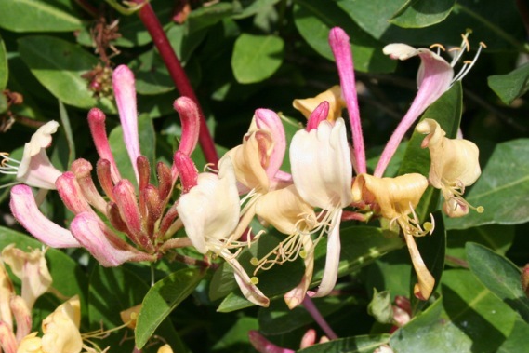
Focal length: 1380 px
[request] Camera distance of the green leaf at (287, 278)? Reply in plain English.
[reply] The camera sees the green leaf at (287, 278) at a depth of 36.6 centimeters.
[request] The wilted flower at (450, 166) and the yellow flower at (400, 212): distance? Reply in plain English.
[reply] The distance separating the wilted flower at (450, 166) and the yellow flower at (400, 212) is roughly 1.7 centimeters.
[request] the depth at the wilted flower at (450, 166)? Reply in plain English.
[reply] The distance from the camera to the wilted flower at (450, 166) is 34.4 centimeters.
[request] Give the depth of the yellow flower at (400, 212) relative to the camera. Reply in plain English.
[reply] From the lens, the yellow flower at (400, 212) is about 34.3 centimeters away.
[request] Depth estimate for the flower cluster at (252, 184), please. Reply in plain English.
[reply] The depth of the flower cluster at (252, 184) is 35.2 centimeters.
[request] Estimate how far the green leaf at (287, 278) lies from the flower cluster at (252, 184) in the physical scene. Reply in plain English.
[reply] Straight-line distance, the flower cluster at (252, 184) to the green leaf at (287, 278): 3.0 centimeters.
